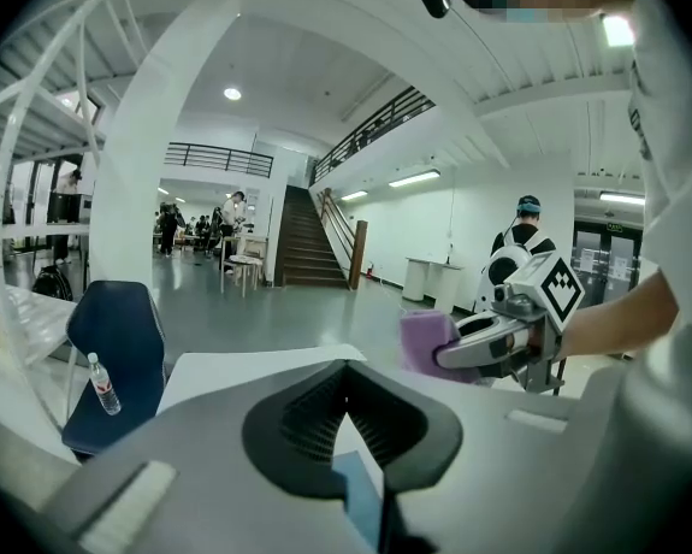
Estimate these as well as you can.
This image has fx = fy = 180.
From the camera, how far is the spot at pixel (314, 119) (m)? About 4.650 m.
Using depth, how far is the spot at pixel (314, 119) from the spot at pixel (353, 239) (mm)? Roughly 4551 mm in a straight line.
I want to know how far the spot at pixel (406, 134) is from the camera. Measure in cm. The spot at pixel (406, 134) sits about 224.7 cm away.
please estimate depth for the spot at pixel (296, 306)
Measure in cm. I'd say 206.7 cm.
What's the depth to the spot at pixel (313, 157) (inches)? I'd say 209.5 in.
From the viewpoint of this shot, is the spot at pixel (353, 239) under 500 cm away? yes
